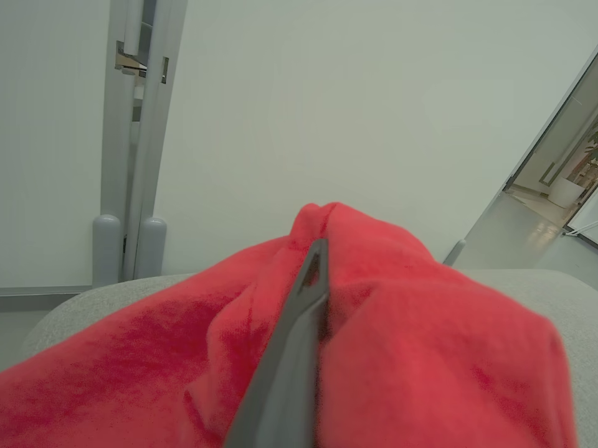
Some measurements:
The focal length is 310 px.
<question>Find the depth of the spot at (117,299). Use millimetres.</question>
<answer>260 mm</answer>
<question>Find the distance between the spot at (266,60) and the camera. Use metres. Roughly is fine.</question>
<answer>0.44 m</answer>
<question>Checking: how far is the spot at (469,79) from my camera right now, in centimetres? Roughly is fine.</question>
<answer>59 cm</answer>
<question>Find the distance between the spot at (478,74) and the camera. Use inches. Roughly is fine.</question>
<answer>23 in</answer>
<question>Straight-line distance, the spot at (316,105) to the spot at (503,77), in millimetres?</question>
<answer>443 mm</answer>
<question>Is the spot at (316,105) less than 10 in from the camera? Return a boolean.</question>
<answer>False</answer>
